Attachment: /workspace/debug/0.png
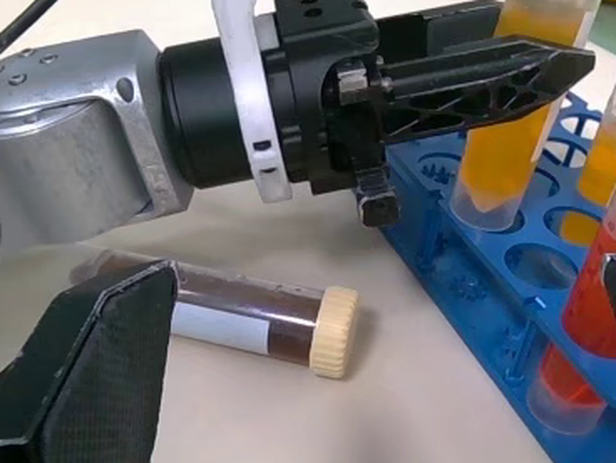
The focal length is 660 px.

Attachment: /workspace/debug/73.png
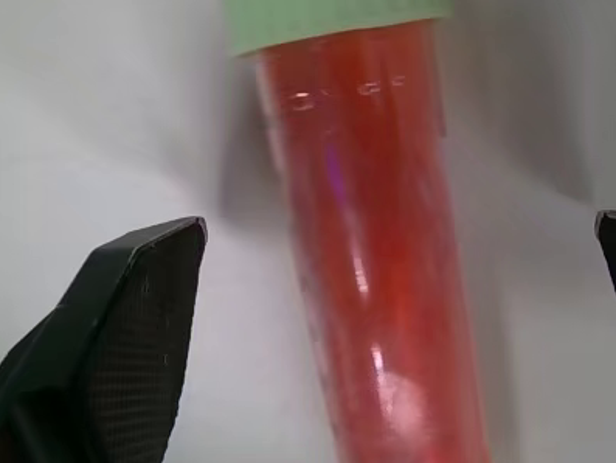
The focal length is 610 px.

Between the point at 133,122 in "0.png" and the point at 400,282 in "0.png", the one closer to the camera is the point at 133,122 in "0.png".
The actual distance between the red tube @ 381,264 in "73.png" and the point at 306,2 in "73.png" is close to 3.8 centimeters.
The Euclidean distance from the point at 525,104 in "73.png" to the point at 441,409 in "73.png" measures 5.2 centimeters.
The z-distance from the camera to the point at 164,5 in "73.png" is 10.5 centimeters.
